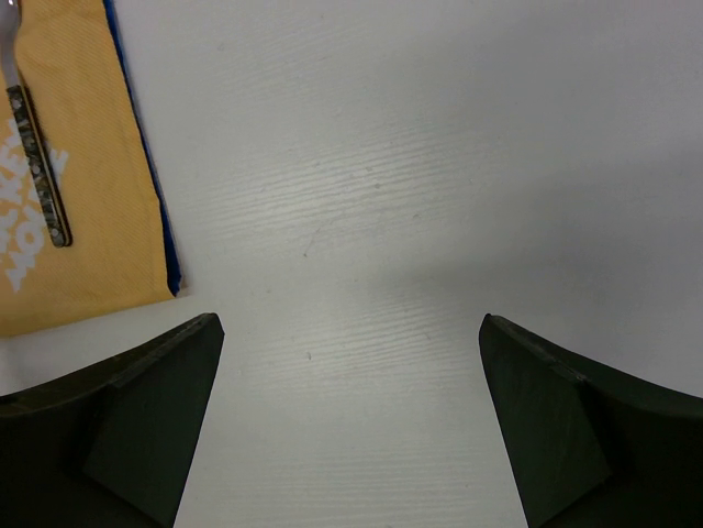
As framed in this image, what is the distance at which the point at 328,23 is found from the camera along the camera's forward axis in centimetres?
25.6

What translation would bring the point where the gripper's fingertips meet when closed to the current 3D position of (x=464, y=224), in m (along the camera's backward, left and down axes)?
(-0.106, -0.069, -0.043)

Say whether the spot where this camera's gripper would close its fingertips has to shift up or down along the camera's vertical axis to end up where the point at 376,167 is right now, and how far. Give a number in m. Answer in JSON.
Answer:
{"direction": "up", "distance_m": 0.078}

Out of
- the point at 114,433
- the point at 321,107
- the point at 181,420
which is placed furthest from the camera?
the point at 321,107

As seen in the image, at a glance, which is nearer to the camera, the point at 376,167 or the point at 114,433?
the point at 114,433

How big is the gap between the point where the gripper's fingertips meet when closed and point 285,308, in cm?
14.6

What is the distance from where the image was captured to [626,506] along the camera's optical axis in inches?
2.75

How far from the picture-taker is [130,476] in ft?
0.294

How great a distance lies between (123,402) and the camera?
8.7cm

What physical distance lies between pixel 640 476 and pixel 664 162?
22.0 centimetres

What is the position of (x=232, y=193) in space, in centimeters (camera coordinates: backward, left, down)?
(-28.5, 7.6, -4.6)

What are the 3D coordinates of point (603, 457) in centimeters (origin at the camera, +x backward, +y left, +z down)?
(-7.5, -4.5, 3.4)

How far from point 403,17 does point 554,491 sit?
0.801 ft

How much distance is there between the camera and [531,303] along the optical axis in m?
0.252

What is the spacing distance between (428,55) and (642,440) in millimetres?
232

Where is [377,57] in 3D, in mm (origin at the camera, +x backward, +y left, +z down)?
(-253, -18, -120)

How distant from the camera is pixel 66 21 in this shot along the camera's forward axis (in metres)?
0.289

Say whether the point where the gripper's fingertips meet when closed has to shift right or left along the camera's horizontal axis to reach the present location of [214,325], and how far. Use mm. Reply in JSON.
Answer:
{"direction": "left", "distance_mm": 44}

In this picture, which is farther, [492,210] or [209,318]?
[492,210]

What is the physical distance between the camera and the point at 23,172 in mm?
315

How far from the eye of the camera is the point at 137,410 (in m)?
0.093

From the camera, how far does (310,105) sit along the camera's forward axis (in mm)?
265

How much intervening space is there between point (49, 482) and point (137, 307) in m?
0.269

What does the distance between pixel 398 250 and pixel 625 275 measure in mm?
128

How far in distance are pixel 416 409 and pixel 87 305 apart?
0.248 metres

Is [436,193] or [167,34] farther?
[167,34]

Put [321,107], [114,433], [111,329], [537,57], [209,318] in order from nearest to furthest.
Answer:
[114,433] < [209,318] < [537,57] < [321,107] < [111,329]
